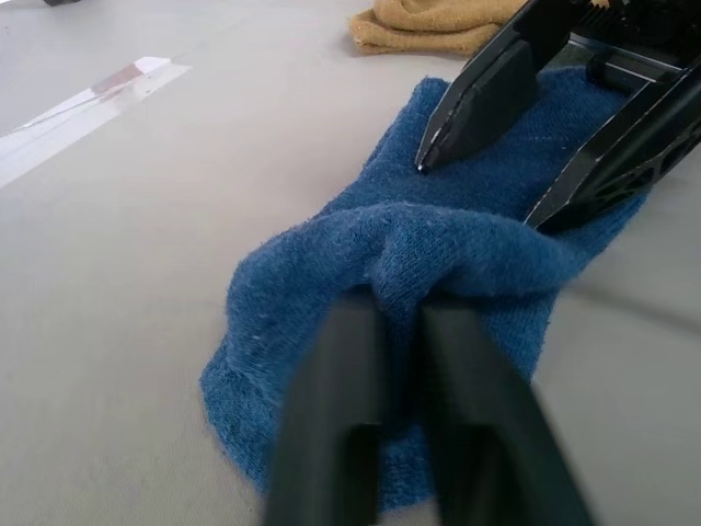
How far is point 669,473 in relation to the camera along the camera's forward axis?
87 mm

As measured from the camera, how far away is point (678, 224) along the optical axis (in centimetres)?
13.0

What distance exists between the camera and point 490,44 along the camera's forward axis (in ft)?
0.451

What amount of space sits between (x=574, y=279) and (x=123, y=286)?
147 millimetres

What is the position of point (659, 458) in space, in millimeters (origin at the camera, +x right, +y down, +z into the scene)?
(65, 41, 89)

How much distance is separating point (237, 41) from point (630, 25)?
0.885 ft

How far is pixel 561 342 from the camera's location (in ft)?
0.356

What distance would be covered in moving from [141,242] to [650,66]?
7.20 inches

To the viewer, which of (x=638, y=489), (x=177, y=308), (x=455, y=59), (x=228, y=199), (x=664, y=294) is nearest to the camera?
(x=638, y=489)

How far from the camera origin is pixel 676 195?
0.453ft

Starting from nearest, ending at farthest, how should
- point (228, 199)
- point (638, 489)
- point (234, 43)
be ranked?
point (638, 489), point (228, 199), point (234, 43)

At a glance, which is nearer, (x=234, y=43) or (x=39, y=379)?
(x=39, y=379)

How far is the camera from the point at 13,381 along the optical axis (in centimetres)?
13.1

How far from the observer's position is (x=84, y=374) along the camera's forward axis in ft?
0.421

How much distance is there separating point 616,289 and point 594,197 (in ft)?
0.087

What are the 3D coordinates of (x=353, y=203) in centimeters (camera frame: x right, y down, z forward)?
(0.1, -2.0, 13.7)

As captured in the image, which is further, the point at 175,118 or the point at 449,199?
the point at 175,118

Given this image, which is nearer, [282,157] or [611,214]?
[611,214]

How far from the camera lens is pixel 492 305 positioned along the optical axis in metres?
0.106

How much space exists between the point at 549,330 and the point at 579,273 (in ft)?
0.076

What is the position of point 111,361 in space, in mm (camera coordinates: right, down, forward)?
(-73, 29, 130)

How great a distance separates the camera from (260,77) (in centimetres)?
26.4

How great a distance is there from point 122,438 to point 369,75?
0.210 m
